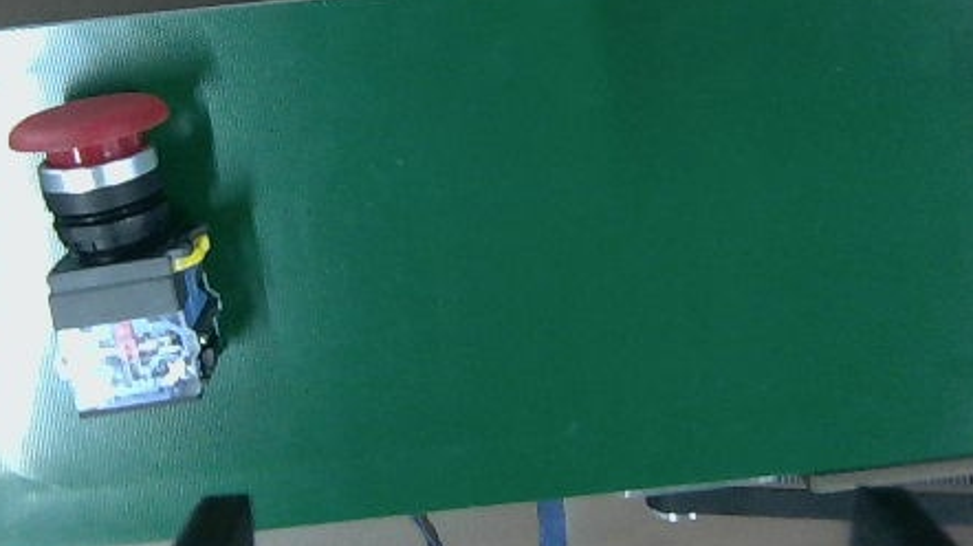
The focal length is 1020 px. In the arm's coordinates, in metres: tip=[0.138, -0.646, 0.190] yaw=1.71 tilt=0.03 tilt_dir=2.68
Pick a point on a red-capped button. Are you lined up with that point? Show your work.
Red-capped button: pixel (82, 133)
Where the gripper would land: (506, 315)
Gap right in the picture ≈ -0.107 m
Gap up in the picture ≈ 0.056 m
Picture right, in the arm's axes = (cos(yaw), sin(yaw)) = (cos(1.71), sin(1.71)) = (-0.139, 0.990)
Picture up, in the arm's axes = (-sin(yaw), cos(yaw)) = (-0.990, -0.139)
Move = gap right × picture right + gap up × picture up = -0.107 × (-0.139, 0.990) + 0.056 × (-0.990, -0.139) = (-0.041, -0.114) m
Goal = tip + move = (0.138, -0.646) + (-0.041, -0.114) = (0.097, -0.760) m
Distance to move = √((-0.041)² + (-0.114)²) = 0.121 m
Lined up (within 0.02 m)? 0.121 ≥ 0.02, so no
